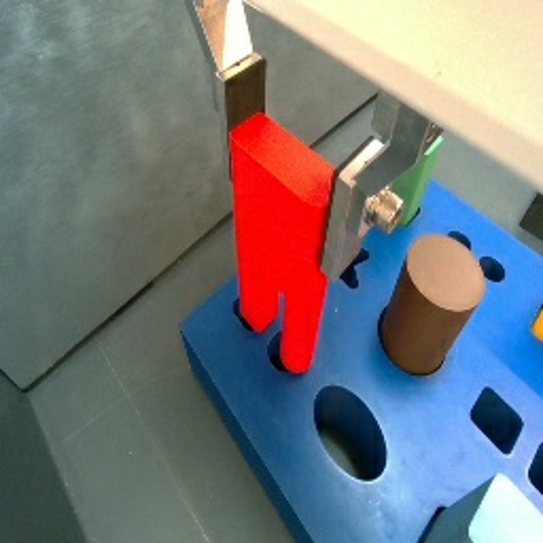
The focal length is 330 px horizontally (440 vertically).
Query: How far does the camera sit from the spot at pixel (342,230)? No need to be exact.
Result: 11 cm.
Query: Could you estimate how far the spot at pixel (416,342) is from the camera? No need to be exact.
Result: 19 cm.
Query: Which object, the spot at pixel (274,329) or the spot at pixel (147,47), has more distance to the camera?
Result: The spot at pixel (147,47).
Query: Along the viewing direction, how far away is the spot at pixel (524,461)? No need to be exact.
Result: 18 cm.
Query: Check if the spot at pixel (179,450) is closer to camera than the spot at pixel (321,467). Return a boolean.
Result: False
